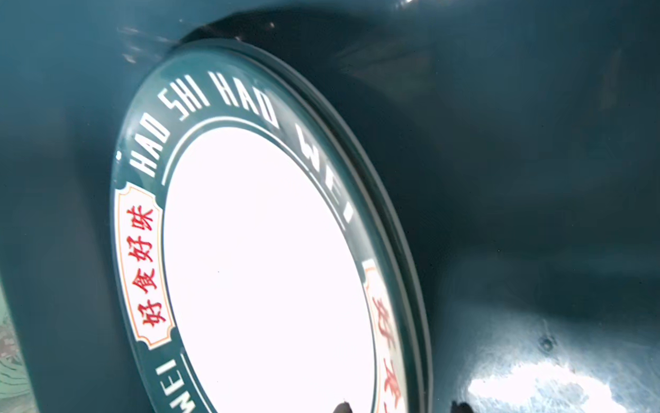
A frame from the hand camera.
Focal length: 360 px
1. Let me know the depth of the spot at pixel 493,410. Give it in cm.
11.5
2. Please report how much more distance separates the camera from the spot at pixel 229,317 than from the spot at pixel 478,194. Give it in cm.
8.0
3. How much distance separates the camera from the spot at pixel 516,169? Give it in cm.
9.7
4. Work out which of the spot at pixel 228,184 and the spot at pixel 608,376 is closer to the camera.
spot at pixel 608,376
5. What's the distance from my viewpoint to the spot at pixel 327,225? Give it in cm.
12.7
